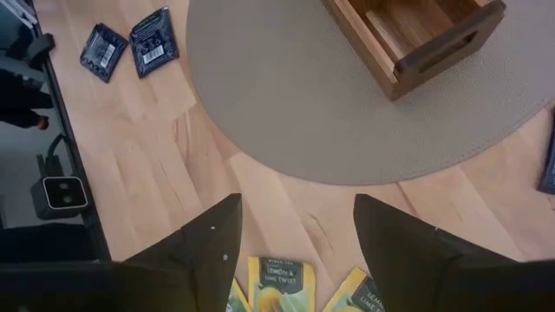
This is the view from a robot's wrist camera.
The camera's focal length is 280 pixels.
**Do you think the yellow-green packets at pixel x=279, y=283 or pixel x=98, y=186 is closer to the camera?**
the yellow-green packets at pixel x=279, y=283

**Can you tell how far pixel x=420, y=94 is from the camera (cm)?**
approx. 23.8 centimeters

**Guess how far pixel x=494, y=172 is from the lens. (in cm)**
approx. 21.4 centimeters

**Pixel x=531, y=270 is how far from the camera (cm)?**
approx. 4.3 centimeters

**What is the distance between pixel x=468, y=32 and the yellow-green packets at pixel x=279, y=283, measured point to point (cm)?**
approx. 24.6 centimeters

